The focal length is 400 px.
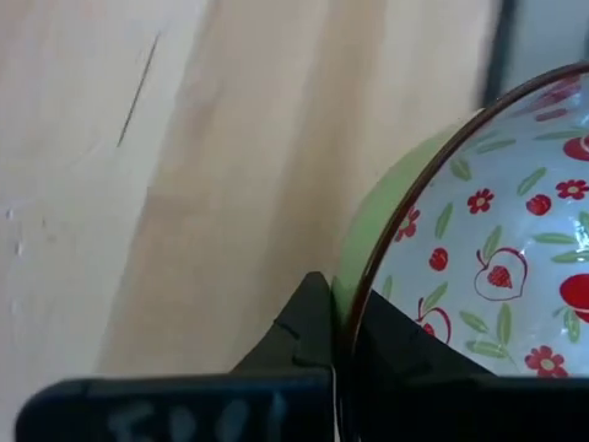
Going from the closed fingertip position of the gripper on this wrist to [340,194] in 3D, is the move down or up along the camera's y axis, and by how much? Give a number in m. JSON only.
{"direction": "up", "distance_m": 0.031}

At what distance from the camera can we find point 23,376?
10.8 centimetres

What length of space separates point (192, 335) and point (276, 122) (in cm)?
7.9

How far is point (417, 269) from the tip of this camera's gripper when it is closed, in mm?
39

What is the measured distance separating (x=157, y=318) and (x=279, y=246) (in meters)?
0.048

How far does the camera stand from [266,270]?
0.144 metres

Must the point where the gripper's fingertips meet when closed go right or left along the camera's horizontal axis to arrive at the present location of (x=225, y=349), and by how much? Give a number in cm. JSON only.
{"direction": "left", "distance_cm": 3.6}

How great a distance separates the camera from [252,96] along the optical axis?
139 mm

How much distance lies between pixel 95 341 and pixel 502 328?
139mm

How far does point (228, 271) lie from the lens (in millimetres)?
136

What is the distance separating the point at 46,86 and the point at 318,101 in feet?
0.291

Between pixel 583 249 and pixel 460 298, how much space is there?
0.149 feet

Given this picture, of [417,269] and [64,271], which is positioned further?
[417,269]

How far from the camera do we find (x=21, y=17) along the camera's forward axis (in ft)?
0.348

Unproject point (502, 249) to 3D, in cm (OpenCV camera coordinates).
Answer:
(7.4, 1.0, 13.9)

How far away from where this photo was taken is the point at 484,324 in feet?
0.474

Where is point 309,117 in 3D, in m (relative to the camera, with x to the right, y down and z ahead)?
(0.006, -0.039, 0.151)

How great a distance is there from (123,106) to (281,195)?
59mm

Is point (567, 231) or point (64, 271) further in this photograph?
point (567, 231)

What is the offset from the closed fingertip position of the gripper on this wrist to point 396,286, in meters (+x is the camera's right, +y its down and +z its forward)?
(0.022, 0.002, 0.024)

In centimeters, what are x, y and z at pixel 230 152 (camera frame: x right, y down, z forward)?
(-2.2, -2.3, 13.5)

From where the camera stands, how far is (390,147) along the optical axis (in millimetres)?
171

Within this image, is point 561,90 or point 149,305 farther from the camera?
point 149,305

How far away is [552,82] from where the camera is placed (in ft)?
0.297

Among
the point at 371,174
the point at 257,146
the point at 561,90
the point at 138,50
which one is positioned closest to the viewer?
the point at 561,90

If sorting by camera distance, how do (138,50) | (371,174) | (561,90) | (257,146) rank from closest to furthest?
(561,90) < (138,50) < (257,146) < (371,174)

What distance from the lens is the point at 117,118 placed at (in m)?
0.118
